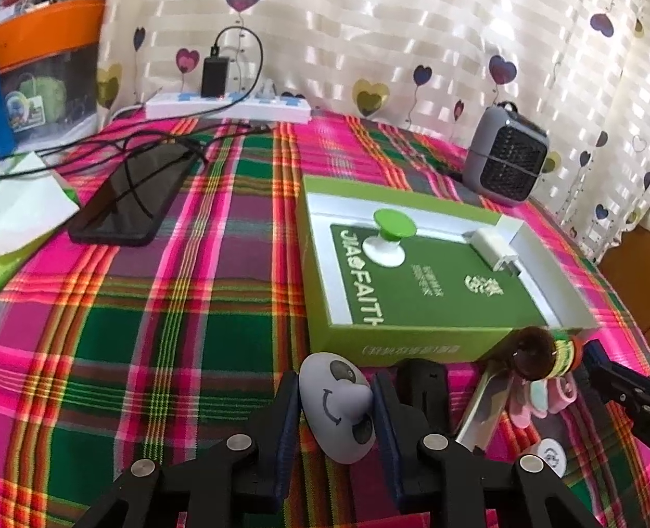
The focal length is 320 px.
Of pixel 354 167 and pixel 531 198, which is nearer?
pixel 354 167

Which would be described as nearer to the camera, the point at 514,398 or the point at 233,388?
the point at 233,388

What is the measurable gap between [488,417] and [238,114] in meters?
0.47

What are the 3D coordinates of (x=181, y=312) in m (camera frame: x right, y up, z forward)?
(-0.081, -0.026, 0.166)

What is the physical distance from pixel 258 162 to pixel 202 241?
141 millimetres

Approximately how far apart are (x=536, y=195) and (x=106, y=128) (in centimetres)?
94.2

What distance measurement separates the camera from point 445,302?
8.53 inches

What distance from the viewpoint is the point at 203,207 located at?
0.24m

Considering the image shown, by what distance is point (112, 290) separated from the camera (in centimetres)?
16.5

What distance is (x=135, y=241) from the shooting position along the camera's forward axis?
0.19 m

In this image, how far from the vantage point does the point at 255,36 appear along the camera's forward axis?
0.43 metres

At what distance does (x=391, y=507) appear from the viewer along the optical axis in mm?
109

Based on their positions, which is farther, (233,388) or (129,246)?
(129,246)

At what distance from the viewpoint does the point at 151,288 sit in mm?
173

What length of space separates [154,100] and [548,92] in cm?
72.7

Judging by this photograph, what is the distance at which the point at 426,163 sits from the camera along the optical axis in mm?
447

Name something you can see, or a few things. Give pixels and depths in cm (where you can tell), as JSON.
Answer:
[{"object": "power strip", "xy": [236, 111], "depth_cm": 42.4}, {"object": "green box", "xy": [417, 345], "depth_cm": 15.4}, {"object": "phone", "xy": [135, 200], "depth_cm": 22.1}, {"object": "tissue pack", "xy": [0, 235]}]

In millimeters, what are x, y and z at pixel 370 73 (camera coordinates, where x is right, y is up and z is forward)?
(80, 351, 507)
